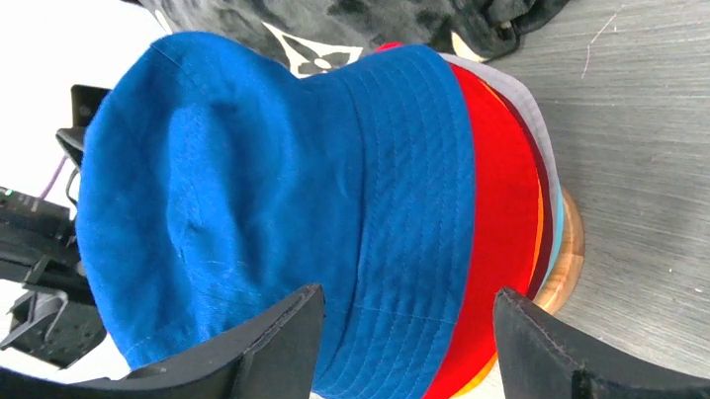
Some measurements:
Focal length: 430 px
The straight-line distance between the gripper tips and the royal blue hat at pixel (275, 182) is 2.8 inches.
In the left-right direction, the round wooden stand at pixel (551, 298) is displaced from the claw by 4.4 inches to the right.
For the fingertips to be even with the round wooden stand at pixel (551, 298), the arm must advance 3.9 inches.
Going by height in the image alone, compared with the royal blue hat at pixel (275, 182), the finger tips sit lower.
